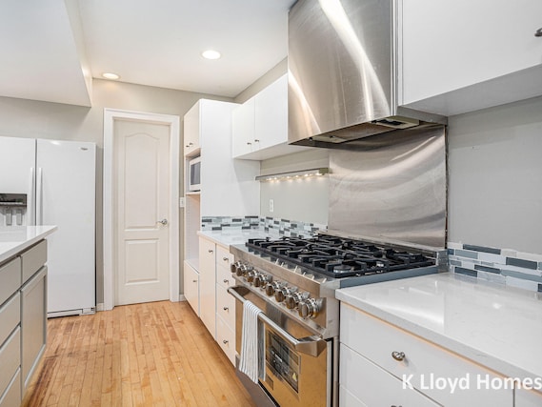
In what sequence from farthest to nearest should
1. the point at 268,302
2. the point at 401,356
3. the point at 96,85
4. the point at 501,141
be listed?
the point at 96,85, the point at 268,302, the point at 501,141, the point at 401,356

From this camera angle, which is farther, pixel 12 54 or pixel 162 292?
pixel 162 292

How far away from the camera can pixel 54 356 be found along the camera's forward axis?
7.93ft

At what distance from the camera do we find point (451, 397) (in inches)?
32.0

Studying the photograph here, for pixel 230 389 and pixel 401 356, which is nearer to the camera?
pixel 401 356

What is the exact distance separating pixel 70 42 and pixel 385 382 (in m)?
2.58

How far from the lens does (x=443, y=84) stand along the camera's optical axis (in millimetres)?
1173

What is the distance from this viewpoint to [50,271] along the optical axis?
3.10 meters

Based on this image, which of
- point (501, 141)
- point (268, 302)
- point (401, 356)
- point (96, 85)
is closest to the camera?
point (401, 356)

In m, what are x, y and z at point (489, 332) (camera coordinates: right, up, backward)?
(0.54, -0.32, -0.82)

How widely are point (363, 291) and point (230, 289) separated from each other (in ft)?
3.38

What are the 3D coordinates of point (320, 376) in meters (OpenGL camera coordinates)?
(0.19, -0.67, -1.26)

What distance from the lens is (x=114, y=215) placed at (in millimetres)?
3603

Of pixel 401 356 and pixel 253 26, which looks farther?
pixel 253 26

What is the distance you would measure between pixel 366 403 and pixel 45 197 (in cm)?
327

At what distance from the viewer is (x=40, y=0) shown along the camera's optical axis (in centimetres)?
166

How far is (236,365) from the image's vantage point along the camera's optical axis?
2052 mm

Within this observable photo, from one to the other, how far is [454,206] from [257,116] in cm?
160

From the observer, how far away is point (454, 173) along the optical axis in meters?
1.49

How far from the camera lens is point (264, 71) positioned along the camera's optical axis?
3171 millimetres

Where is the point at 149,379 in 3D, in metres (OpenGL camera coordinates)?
(-0.83, -1.19, -2.14)

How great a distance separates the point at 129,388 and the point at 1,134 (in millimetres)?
2771

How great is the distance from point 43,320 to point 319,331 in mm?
1967
